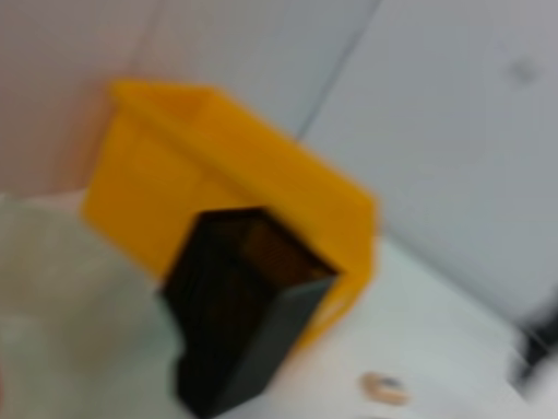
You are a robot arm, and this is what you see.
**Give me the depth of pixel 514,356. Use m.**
0.750

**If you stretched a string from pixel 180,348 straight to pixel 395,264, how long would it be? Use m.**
0.459

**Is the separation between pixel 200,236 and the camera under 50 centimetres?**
Yes.

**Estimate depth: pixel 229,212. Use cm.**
41.5

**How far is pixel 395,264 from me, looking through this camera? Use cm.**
81.4

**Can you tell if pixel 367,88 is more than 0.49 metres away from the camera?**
Yes.

